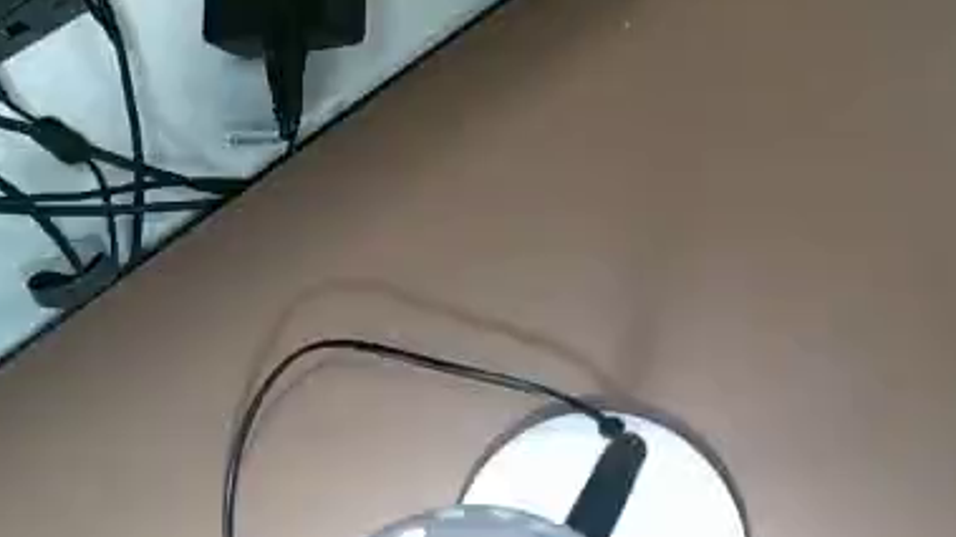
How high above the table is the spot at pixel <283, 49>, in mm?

It's 22 millimetres up.

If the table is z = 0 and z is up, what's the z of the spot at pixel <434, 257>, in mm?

Its height is 0 millimetres.

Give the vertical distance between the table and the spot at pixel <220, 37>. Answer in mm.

It's 19 millimetres up.

